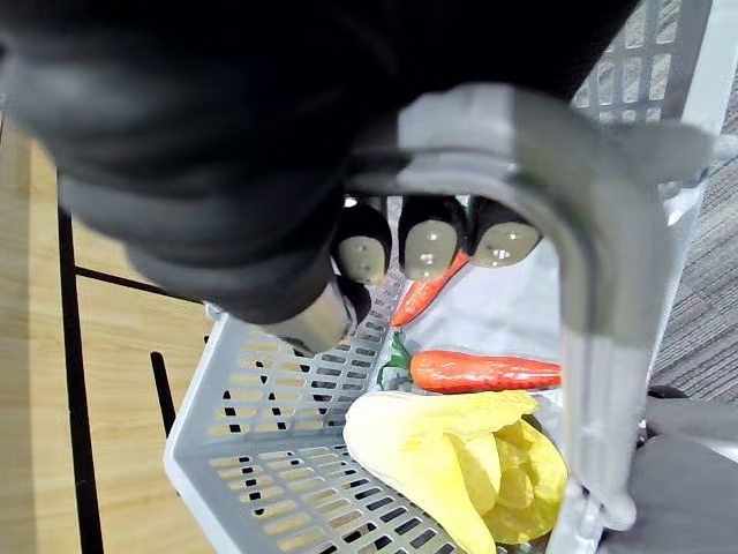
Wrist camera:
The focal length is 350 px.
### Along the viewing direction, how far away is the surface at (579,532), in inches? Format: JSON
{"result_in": 4.9}

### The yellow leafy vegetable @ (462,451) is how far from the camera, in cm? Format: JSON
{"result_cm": 24.2}

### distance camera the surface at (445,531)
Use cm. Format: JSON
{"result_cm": 22.5}

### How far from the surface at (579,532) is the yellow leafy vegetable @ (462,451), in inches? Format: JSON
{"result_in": 4.8}

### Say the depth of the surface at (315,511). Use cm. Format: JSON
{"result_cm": 24.0}

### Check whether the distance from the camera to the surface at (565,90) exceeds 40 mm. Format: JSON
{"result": true}

